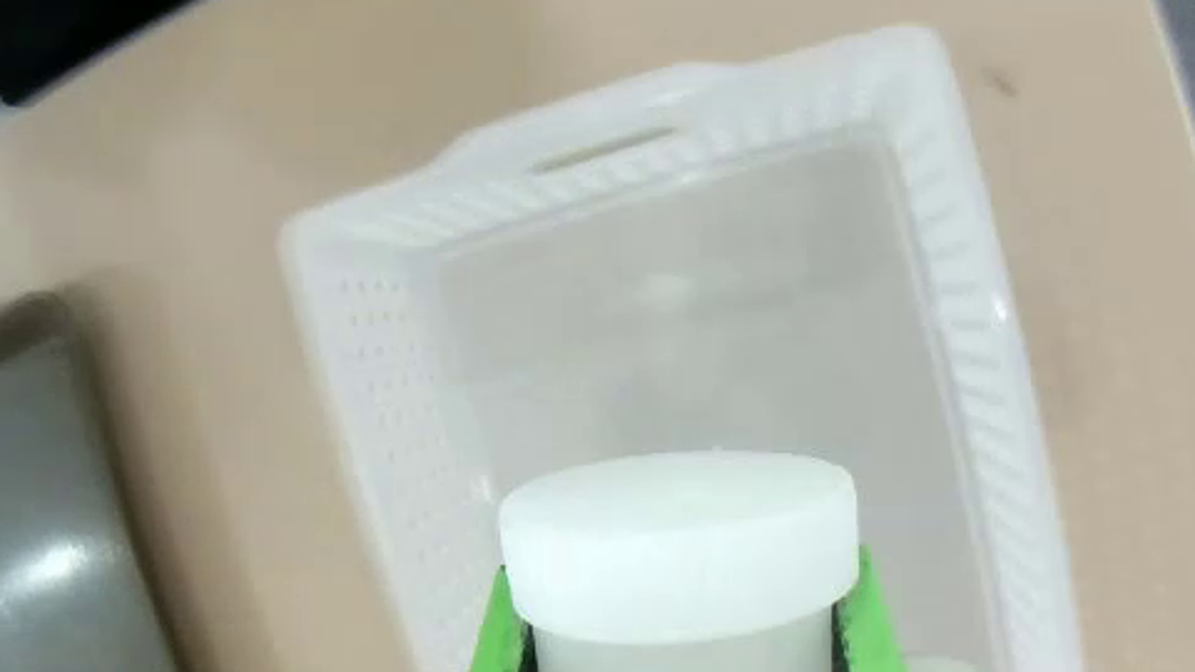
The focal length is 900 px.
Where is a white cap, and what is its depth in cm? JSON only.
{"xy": [668, 546], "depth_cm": 12.1}
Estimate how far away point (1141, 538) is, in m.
0.326
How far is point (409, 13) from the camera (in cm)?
33.4
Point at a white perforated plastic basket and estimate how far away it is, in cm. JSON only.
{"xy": [685, 255], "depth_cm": 33.3}
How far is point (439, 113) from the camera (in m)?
0.338
